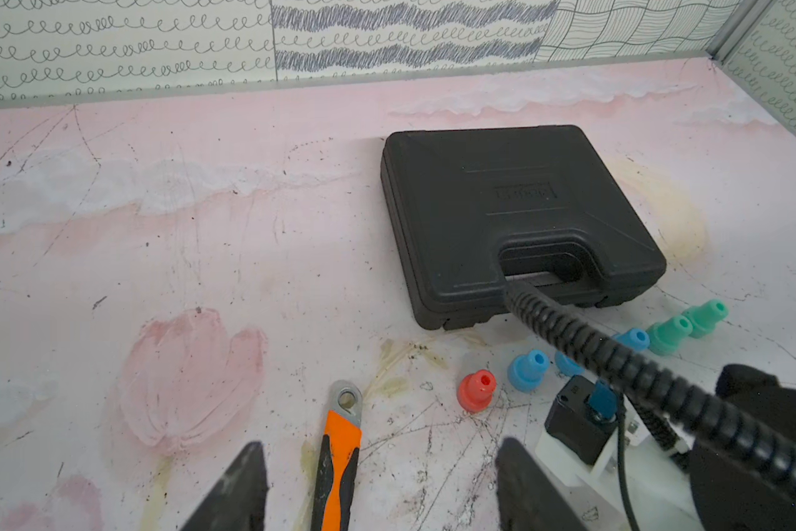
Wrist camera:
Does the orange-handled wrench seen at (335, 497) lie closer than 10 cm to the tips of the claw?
No
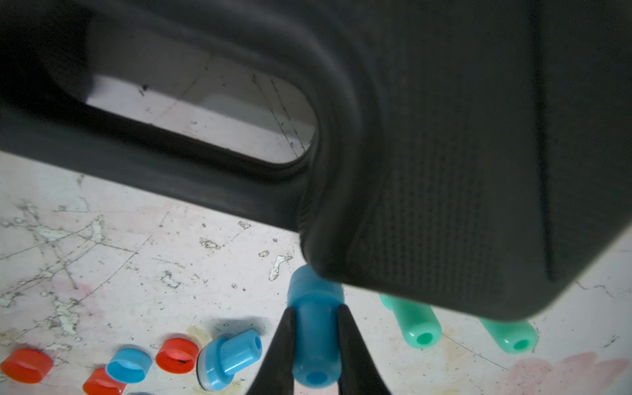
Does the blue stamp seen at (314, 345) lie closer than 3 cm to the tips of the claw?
Yes
